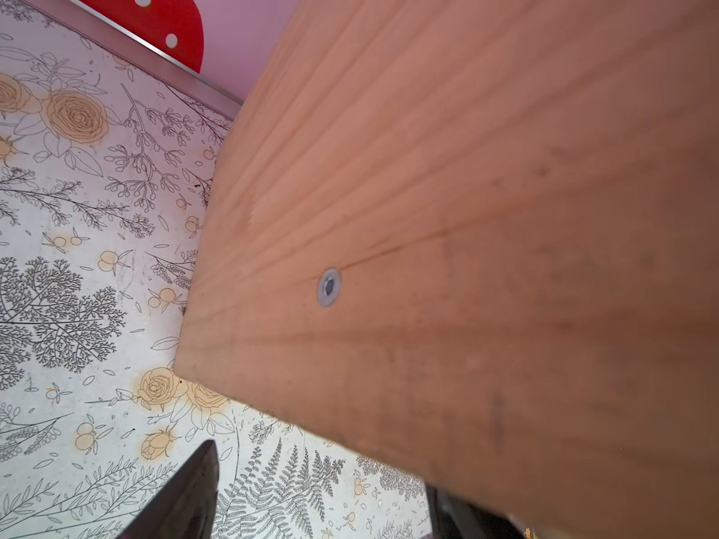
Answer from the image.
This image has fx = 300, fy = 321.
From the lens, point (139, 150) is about 23.3 cm away.
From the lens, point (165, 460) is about 20.7 cm away.
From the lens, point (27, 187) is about 18.2 cm away.
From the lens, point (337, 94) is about 10.0 cm away.
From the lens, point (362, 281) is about 7.2 cm away.
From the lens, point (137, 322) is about 21.0 cm away.
